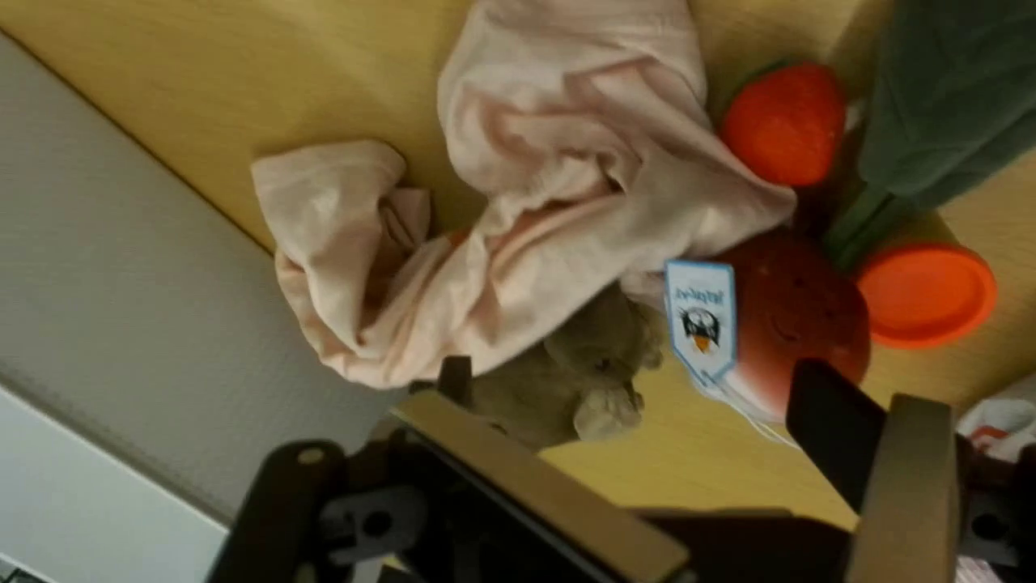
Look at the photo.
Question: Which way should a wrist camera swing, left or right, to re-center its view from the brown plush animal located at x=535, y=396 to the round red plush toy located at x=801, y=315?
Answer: Right

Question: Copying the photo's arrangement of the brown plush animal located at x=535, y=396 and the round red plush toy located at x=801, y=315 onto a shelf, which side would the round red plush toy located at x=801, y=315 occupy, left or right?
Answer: Right

